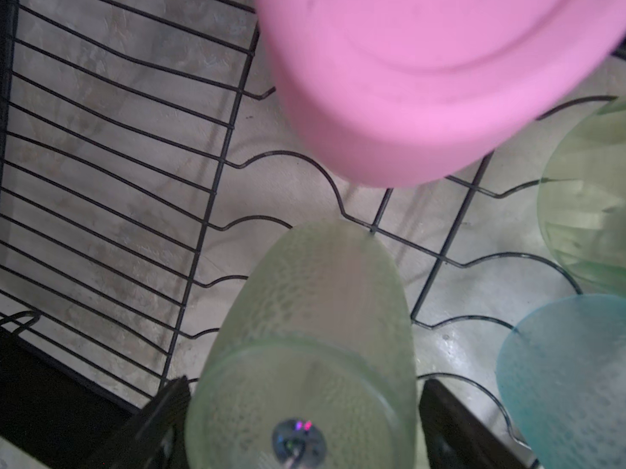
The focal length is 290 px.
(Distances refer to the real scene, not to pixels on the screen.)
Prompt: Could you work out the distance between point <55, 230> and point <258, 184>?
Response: ~16.5 cm.

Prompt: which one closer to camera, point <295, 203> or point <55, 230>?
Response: Point <295, 203>.

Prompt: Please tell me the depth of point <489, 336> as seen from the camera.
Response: ~16.0 cm.

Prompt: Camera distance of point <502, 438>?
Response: ~17.0 cm.

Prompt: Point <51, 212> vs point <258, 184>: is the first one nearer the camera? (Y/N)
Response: N.

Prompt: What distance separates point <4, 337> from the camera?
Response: ~19.8 cm.

